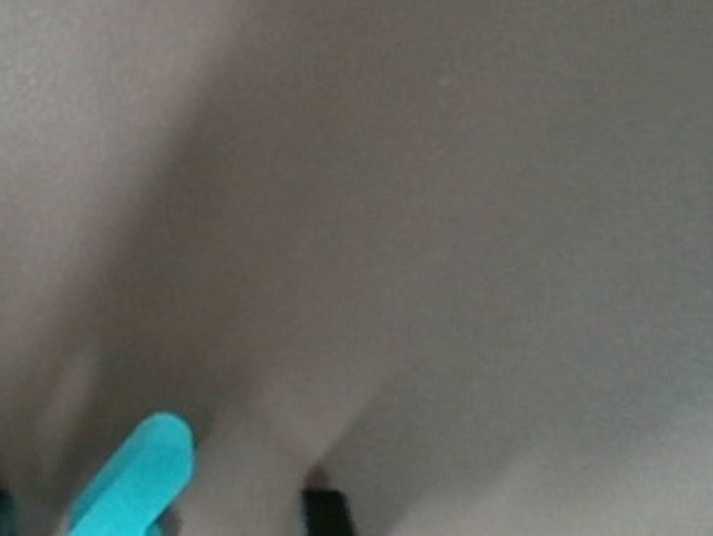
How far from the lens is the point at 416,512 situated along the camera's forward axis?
0.16 meters

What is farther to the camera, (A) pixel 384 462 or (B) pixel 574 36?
(A) pixel 384 462

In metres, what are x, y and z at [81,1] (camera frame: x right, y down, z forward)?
(-0.036, -0.035, 0.122)

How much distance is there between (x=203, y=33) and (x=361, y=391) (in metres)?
0.06

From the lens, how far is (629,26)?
0.14 m

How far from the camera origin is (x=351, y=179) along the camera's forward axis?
5.46 inches

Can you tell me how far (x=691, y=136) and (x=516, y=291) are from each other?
3.4cm

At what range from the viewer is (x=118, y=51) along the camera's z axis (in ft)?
0.41

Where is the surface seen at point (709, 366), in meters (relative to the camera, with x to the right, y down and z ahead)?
(0.055, 0.015, 0.163)

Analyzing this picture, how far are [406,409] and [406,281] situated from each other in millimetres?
22

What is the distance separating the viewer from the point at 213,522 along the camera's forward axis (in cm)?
15.8

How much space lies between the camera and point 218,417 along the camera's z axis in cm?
15.0

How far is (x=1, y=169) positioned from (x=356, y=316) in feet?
0.18

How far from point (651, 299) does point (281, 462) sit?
6.2 centimetres

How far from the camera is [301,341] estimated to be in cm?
14.7

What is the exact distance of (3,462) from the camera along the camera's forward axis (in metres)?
0.15

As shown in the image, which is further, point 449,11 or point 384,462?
point 384,462

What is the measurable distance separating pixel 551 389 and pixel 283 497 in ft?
0.15

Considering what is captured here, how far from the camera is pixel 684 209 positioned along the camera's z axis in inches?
5.94

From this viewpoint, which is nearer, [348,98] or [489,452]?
[348,98]

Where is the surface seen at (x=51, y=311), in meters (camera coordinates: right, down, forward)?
(-0.045, 0.006, 0.138)
